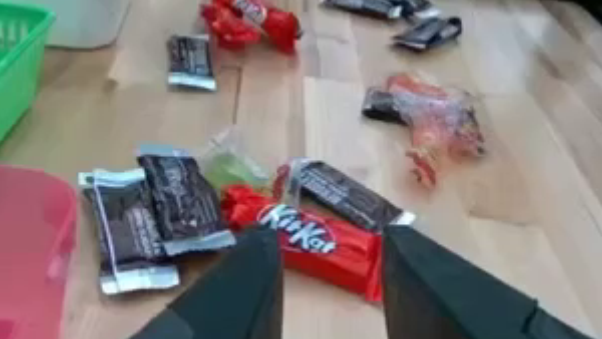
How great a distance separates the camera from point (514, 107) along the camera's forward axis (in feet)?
1.559

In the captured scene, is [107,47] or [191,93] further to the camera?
[107,47]

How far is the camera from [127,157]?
0.347 meters

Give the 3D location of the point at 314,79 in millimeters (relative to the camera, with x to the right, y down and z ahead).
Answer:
(9, -64, 458)

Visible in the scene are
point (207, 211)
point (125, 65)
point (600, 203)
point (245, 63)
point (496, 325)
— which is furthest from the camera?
point (245, 63)

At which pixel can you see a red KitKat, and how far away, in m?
(308,233), 0.299 m

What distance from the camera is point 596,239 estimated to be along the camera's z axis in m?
0.358

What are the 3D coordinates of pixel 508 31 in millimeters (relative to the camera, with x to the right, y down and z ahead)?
(192, -129, 604)

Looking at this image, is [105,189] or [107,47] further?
[107,47]

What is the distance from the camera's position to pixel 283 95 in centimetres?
43.1

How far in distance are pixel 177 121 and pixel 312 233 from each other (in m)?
0.130

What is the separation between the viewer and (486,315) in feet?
0.244

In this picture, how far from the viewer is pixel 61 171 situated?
329 mm

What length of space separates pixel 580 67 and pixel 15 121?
17.91 inches

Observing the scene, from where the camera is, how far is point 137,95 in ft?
1.316

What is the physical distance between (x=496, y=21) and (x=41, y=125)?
44.5cm

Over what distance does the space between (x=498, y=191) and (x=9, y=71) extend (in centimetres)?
27.1

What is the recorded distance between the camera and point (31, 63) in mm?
338
